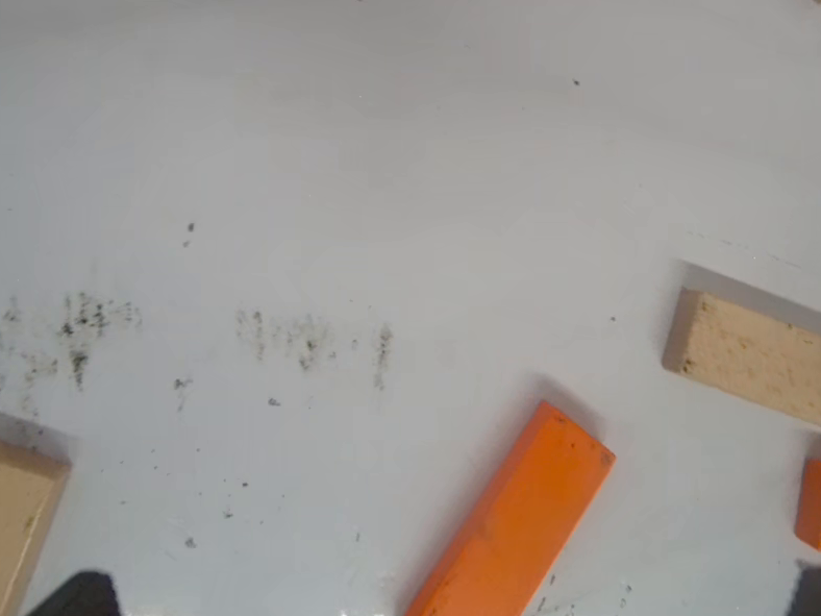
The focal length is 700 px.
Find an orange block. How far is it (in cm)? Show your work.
Position in the image: (533, 502)
Endpoints: (462, 523), (545, 576)
Size in pixels = √((545 − 462)² + (576 − 523)²) = 98 px
True size ≈ 3.2 cm
Depth = focal length × true size / size in pixels = 700 × 3.2 / 98 = 22.9 cm
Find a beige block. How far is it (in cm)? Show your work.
Position in the image: (735, 350)
Endpoints: (772, 407), (801, 328)
Size in pixels = √((801 − 772)² + (407 − 328)²) = 84 px
True size ≈ 2.9 cm
Depth = focal length × true size / size in pixels = 700 × 2.9 / 84 = 24.2 cm
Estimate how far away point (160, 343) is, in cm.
23.2
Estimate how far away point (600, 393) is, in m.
0.255
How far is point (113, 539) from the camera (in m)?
0.227
